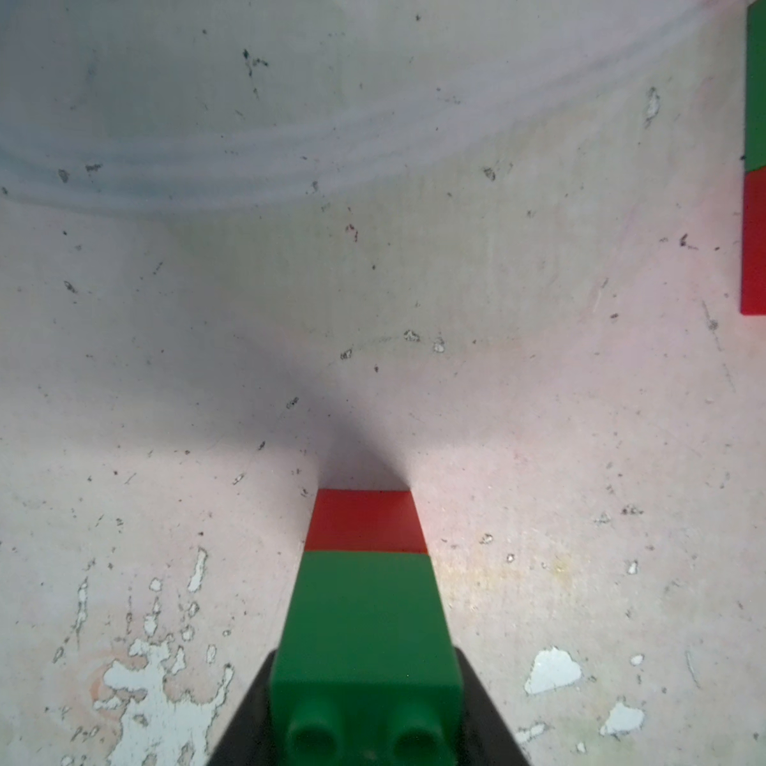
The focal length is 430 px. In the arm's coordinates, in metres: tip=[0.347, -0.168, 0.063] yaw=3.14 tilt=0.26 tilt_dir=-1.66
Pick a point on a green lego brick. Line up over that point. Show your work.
Green lego brick: at (366, 630)
Spot straight below the gripper: (361, 534)
Offset right in the image ≈ 0.000 m
Offset up in the image ≈ 0.016 m (measured in the arm's xy plane; from this camera angle, the point appears below the landing spot)
Image right, in the arm's axes = (cos(yaw), sin(yaw)) = (cos(3.14), sin(3.14)) = (-1.000, 0.002)
Image up, in the arm's axes = (-sin(yaw), cos(yaw)) = (-0.002, -1.000)
Move = offset right * image right + offset up * image up = 0.000 * (-1.000, 0.002) + 0.016 * (-0.002, -1.000) = (0.000, -0.016) m
New position = tip + move = (0.347, -0.168) + (0.000, -0.016) = (0.347, -0.184) m
Length of the move = sqrt(0.000^2 + (-0.016)^2) = 0.016 m
Lined up before the move (within 0.02 m)? 0.016 < 0.02, so yes
